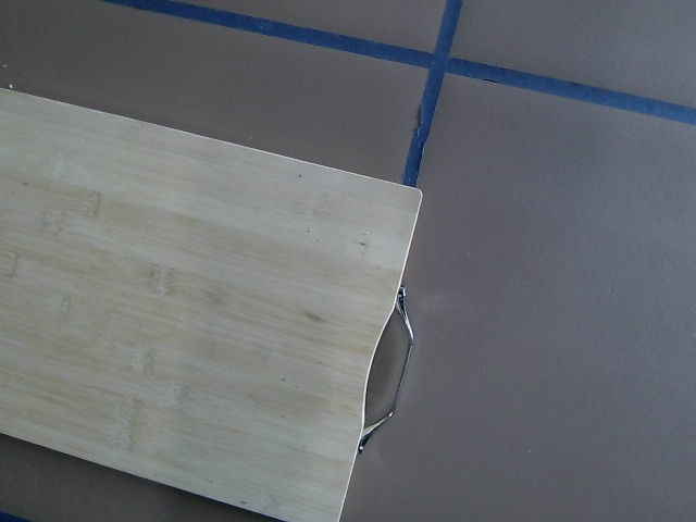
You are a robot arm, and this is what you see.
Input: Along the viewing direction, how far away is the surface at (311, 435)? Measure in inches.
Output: Roughly 13.7 in
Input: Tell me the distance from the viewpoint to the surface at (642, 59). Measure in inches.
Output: Roughly 13.0 in
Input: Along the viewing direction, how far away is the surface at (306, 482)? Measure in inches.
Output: Roughly 13.8 in
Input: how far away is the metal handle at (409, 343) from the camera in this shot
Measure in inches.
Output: Roughly 13.8 in
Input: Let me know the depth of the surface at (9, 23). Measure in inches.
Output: Roughly 14.5 in
